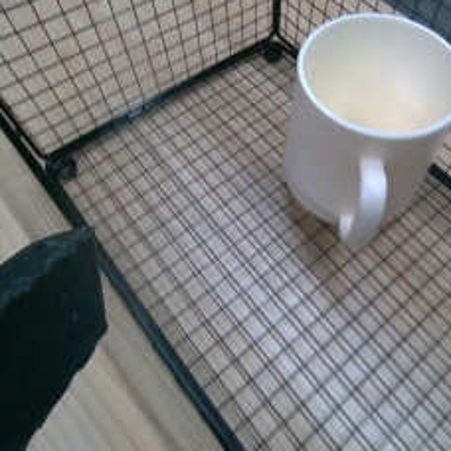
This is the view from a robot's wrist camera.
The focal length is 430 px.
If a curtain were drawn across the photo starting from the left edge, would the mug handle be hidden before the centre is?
No.
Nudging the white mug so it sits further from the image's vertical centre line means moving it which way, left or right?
Right.
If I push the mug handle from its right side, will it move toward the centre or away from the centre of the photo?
Toward the centre.
